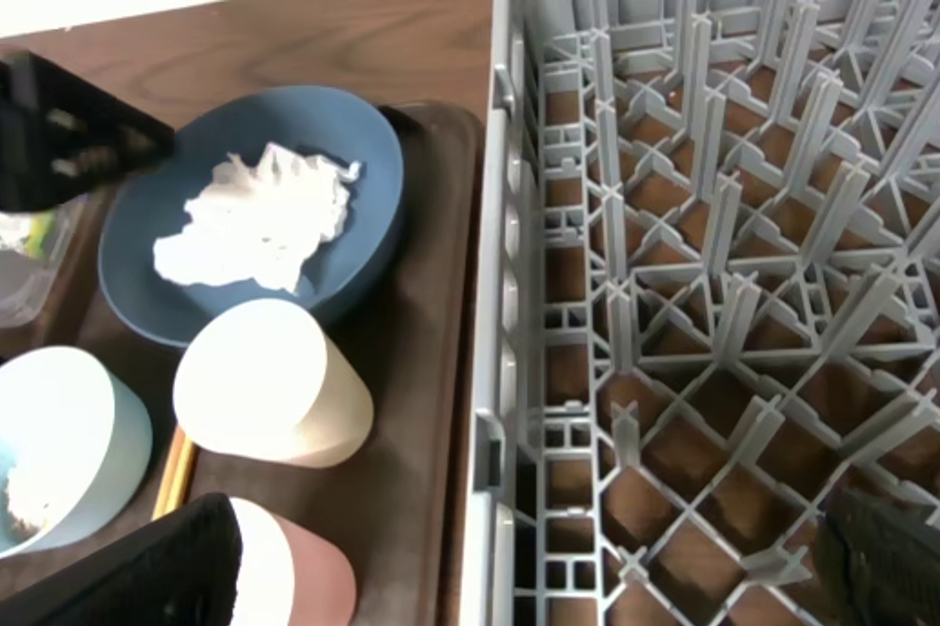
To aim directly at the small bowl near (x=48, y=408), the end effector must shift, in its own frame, down.
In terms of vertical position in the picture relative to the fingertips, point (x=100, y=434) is further up.
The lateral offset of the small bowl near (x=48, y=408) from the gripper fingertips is 0.293 metres left.
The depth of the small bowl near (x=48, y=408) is 0.362 metres.
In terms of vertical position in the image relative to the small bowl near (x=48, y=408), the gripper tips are further down.
